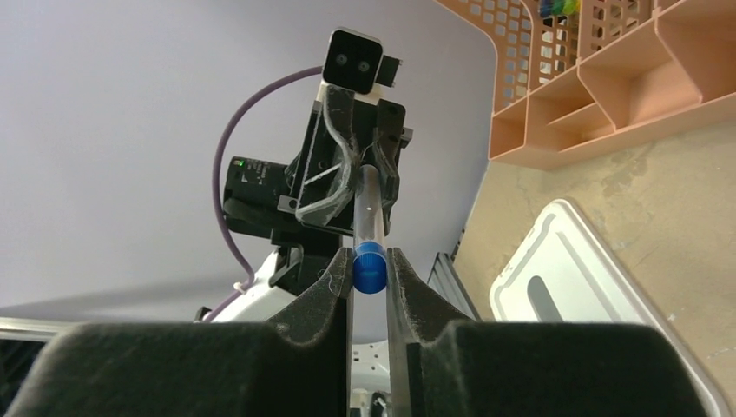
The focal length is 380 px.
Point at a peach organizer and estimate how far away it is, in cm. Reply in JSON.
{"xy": [617, 73], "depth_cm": 36.6}
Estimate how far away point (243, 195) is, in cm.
32.1
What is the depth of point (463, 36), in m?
0.639
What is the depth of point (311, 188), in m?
0.250
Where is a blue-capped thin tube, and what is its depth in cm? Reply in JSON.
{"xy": [369, 264], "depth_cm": 13.0}
